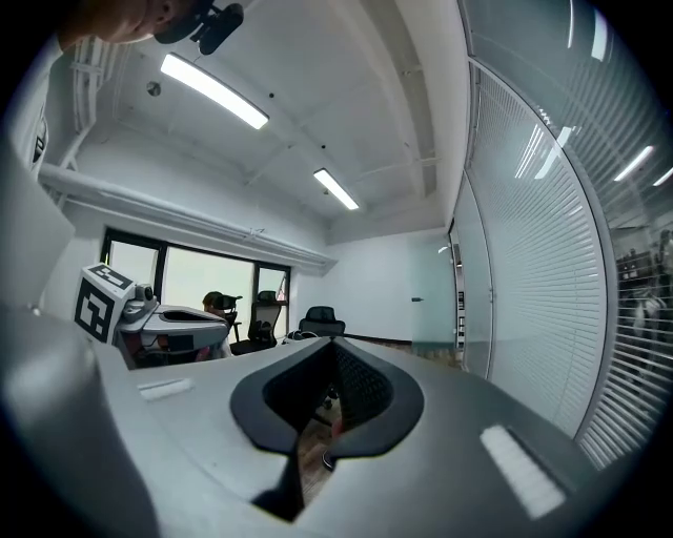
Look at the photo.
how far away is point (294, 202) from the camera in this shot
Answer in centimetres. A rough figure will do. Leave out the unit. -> 329
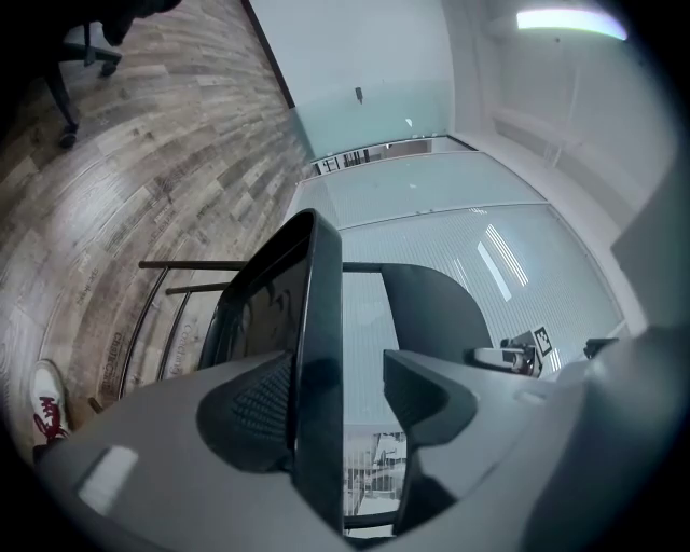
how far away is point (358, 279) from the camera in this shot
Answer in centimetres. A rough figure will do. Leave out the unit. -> 84
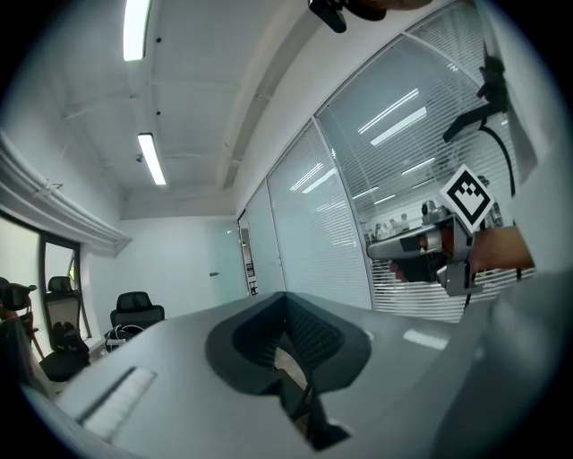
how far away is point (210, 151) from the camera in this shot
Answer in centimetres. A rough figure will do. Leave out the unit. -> 231
